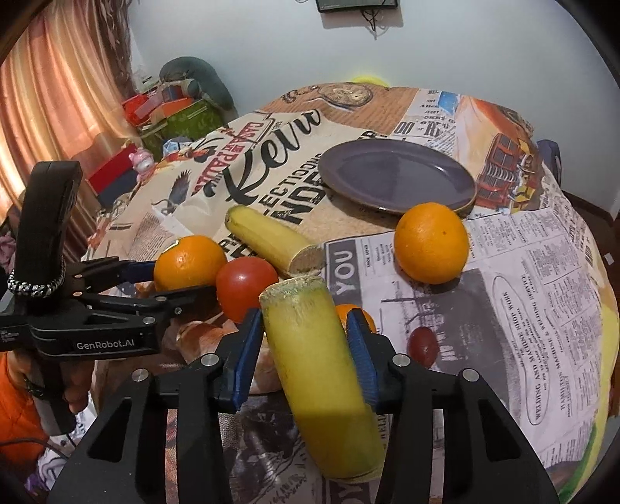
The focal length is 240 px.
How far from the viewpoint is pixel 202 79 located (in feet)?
3.609

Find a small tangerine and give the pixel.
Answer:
[367,318]

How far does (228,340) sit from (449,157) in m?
0.341

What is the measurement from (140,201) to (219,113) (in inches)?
55.33

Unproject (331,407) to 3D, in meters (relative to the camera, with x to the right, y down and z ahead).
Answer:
(0.011, 0.058, 0.079)

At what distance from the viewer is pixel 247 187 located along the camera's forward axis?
12.01 inches

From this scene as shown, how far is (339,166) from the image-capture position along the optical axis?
0.278m

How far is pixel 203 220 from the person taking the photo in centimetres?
27.7

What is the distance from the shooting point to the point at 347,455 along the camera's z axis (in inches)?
2.74

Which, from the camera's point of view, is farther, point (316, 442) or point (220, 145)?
point (220, 145)

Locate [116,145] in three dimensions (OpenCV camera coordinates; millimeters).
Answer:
(-1251, -752, 1116)

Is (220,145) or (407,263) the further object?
(220,145)

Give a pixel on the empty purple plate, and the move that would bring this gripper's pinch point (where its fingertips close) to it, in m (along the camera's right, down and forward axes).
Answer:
(395, 180), offset (0.110, -0.127, 0.132)

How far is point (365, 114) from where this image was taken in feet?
1.361

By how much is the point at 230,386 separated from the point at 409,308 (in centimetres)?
13.6

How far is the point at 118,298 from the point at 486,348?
0.794 feet

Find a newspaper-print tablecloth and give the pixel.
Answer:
(543, 310)

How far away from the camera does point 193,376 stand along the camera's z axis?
0.066 m

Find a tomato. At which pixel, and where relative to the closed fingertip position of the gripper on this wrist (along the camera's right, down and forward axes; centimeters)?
(246,287), offset (-3.8, -1.7, 2.3)

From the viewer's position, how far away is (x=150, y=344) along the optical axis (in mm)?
96

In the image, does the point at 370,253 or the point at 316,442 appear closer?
the point at 316,442
